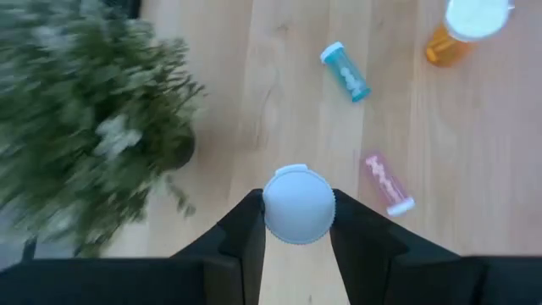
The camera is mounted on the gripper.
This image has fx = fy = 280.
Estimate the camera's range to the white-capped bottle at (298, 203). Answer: 9.6 centimetres
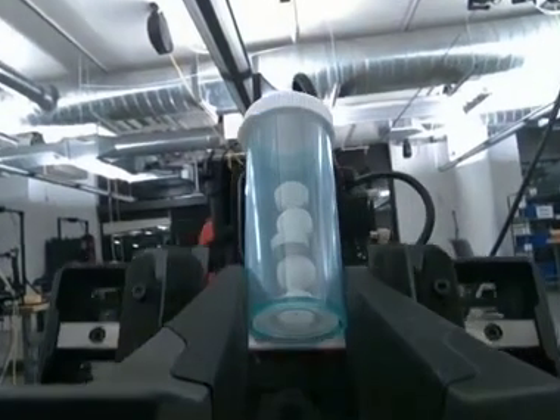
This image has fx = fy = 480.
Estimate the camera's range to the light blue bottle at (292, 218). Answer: 11.1 centimetres
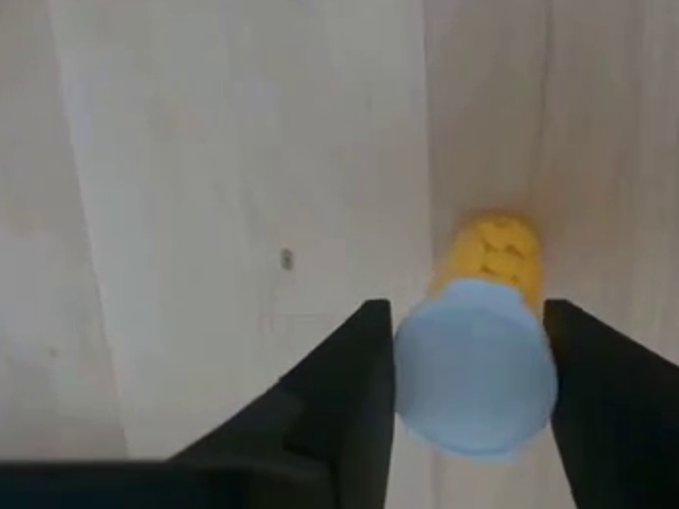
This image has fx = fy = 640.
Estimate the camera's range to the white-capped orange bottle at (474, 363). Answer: 9.3 centimetres
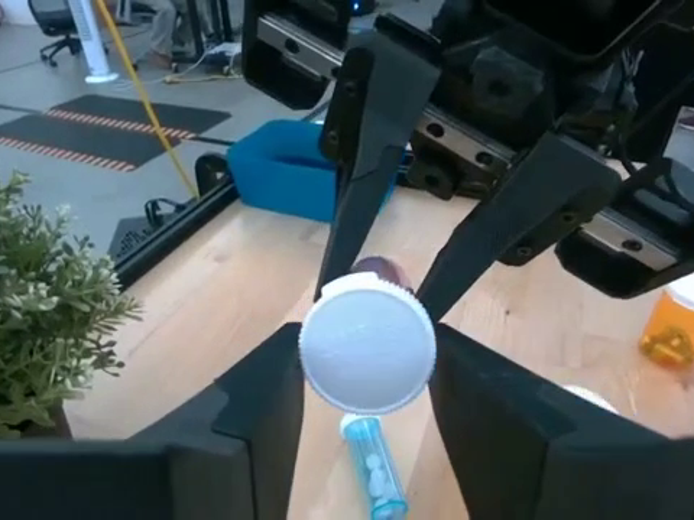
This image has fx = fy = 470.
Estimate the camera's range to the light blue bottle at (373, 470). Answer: 27.2 centimetres
